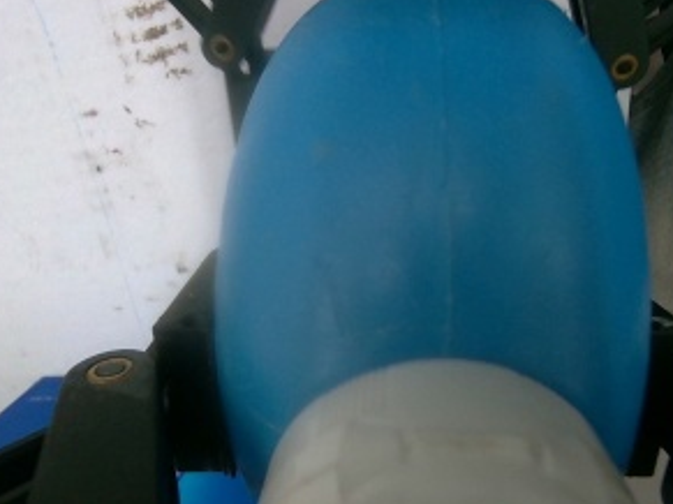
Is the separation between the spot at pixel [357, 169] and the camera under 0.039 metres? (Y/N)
N.
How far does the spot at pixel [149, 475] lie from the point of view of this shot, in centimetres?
About 5.5 centimetres.
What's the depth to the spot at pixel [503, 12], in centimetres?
About 6.8 centimetres.
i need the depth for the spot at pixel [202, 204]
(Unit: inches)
About 11.8 inches.
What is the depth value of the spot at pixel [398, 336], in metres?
About 0.065 metres.
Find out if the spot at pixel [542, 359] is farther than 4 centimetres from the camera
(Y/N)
Y.
